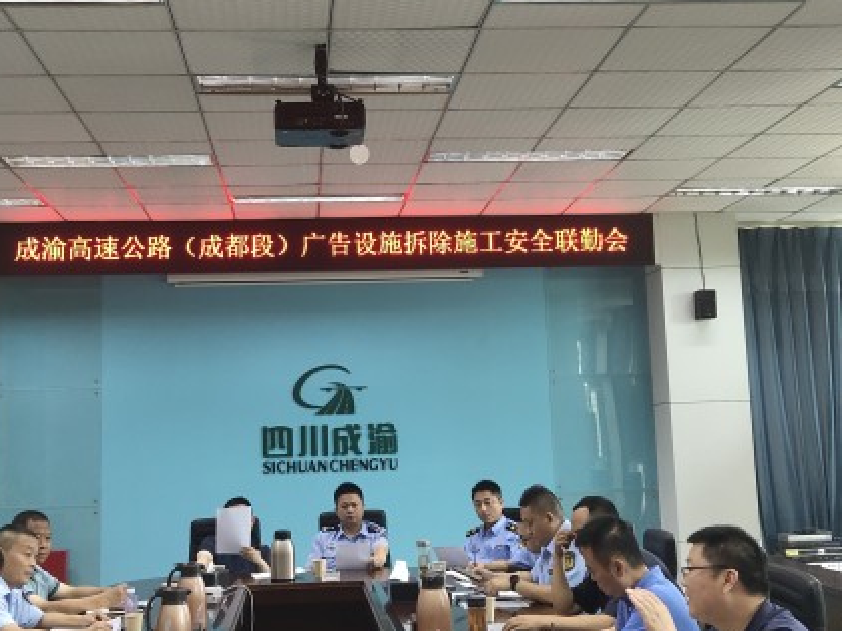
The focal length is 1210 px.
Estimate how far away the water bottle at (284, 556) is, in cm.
651.1
